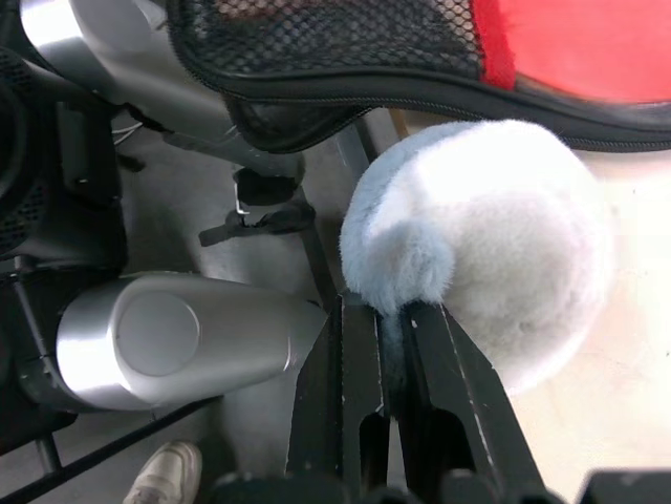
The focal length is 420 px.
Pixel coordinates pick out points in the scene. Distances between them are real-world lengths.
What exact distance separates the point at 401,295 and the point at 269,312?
0.313 m

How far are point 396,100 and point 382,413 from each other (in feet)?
0.448

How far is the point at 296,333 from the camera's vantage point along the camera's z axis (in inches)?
16.36

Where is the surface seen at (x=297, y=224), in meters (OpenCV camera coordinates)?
(-0.067, -0.057, 0.851)

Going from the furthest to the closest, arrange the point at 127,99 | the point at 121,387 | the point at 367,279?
the point at 127,99, the point at 121,387, the point at 367,279

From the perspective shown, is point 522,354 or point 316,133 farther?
point 316,133

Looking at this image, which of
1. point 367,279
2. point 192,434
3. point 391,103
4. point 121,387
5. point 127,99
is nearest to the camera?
point 367,279

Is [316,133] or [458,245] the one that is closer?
[458,245]

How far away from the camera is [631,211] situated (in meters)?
0.176

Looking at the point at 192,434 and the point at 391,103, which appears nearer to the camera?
the point at 391,103

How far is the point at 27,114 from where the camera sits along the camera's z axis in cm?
25.0

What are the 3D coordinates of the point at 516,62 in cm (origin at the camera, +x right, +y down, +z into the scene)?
(7.7, -7.8, 17.0)

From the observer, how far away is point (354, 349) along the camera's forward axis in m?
0.071

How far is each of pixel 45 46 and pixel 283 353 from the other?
307mm

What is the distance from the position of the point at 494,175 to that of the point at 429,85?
0.283 ft

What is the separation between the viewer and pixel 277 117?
20.2 cm

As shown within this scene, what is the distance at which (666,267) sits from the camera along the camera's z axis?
0.173 m

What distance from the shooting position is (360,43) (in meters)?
0.164

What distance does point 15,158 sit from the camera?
9.38 inches

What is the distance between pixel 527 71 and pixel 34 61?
0.323m

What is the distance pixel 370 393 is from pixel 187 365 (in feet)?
0.820

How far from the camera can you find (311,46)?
166 mm

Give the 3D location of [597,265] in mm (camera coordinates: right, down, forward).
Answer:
(59, 3, 91)
